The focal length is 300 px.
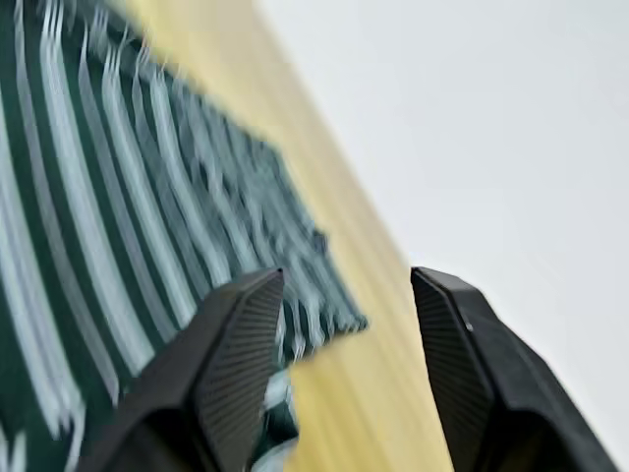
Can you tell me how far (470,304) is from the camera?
6.9cm

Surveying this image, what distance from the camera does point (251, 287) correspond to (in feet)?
0.250

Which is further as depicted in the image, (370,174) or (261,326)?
(370,174)

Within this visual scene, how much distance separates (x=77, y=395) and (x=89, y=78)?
0.201 m

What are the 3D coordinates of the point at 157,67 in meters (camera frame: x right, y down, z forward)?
(-0.145, -0.168, 0.269)

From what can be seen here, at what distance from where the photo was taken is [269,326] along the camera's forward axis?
88mm

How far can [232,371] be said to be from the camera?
0.065 meters

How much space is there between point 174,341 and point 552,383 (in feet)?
0.242

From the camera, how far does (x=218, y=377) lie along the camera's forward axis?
59 millimetres

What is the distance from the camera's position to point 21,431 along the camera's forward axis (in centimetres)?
11.8

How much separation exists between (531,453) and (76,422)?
17.1 cm

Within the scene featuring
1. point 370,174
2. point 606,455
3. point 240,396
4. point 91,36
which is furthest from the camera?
point 370,174

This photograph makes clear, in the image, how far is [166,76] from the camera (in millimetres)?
274

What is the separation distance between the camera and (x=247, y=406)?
0.241ft

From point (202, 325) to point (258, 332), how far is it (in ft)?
0.061

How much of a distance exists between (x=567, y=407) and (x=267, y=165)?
1.183ft

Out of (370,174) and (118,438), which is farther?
(370,174)

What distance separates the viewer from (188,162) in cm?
24.6

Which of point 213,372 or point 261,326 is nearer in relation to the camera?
point 213,372

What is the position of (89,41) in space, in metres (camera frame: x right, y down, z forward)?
(-0.166, -0.154, 0.214)

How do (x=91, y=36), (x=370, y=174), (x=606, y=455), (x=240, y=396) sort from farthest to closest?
(x=370, y=174), (x=91, y=36), (x=240, y=396), (x=606, y=455)

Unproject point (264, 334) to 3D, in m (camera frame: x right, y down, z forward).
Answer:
(-0.015, 0.023, 0.084)

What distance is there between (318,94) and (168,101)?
526 millimetres
